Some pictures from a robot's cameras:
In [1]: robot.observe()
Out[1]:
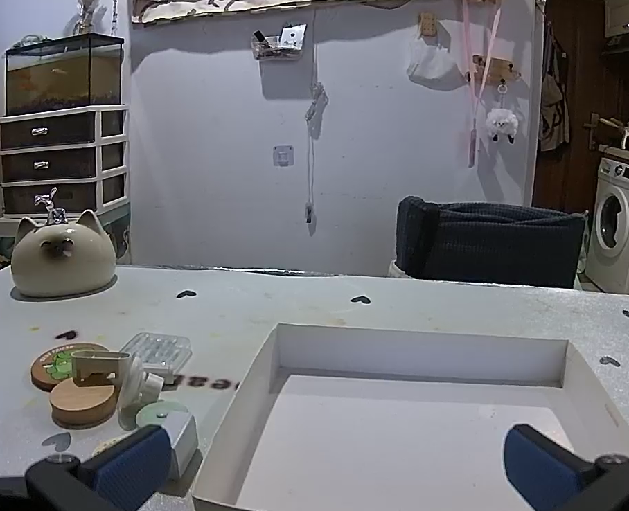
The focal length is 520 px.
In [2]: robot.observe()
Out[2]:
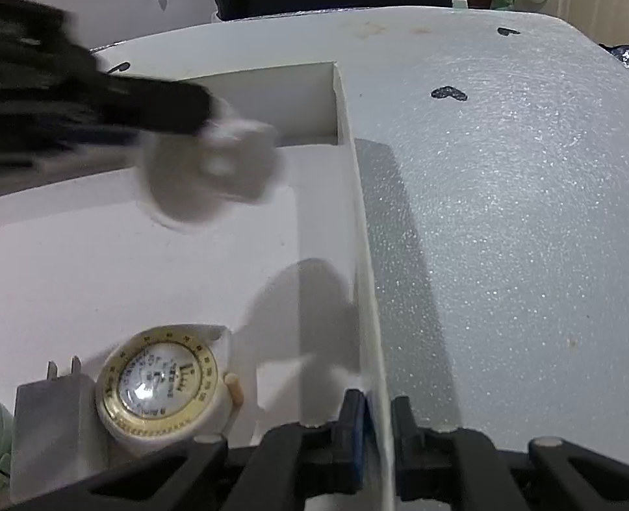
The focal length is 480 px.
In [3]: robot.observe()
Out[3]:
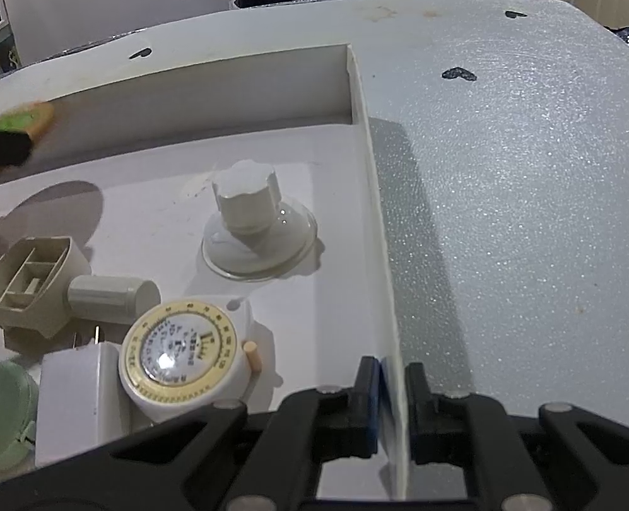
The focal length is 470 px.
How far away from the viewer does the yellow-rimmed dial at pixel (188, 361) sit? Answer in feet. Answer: That's 0.5 ft.
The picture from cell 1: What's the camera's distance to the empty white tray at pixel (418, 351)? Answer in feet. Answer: Roughly 1.7 ft from the viewpoint.
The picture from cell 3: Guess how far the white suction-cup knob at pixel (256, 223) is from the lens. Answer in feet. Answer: Estimated at 0.7 ft.
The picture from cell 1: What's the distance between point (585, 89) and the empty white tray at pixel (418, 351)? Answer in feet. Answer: About 10.7 ft apart.
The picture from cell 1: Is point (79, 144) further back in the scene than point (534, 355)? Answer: Yes
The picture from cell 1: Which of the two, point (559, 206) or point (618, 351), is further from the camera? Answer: I'd go with point (559, 206).
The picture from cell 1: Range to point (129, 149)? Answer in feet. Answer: It's roughly 4.7 ft from the lens.
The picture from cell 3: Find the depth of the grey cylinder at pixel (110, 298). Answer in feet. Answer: About 0.6 ft from the camera.
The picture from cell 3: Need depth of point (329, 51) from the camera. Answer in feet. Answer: That's 0.9 ft.
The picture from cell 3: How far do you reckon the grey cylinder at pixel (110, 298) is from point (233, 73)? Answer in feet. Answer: Best guess: 0.6 ft.
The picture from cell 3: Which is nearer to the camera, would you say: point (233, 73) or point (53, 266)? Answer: Pretty sure it's point (53, 266).
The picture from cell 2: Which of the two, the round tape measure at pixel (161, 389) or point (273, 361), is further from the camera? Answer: Point (273, 361) is more distant.
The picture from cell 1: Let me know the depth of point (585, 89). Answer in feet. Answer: Around 9.8 ft.
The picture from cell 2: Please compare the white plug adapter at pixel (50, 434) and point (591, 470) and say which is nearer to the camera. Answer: Point (591, 470) is nearer.
